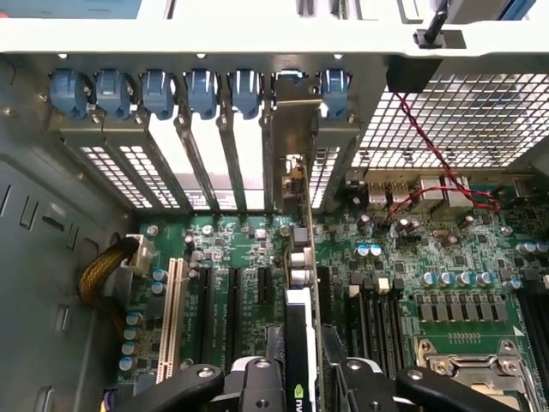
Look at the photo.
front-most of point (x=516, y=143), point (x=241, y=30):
point (x=241, y=30)
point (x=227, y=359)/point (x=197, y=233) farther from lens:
point (x=197, y=233)
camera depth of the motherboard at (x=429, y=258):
9.8 inches
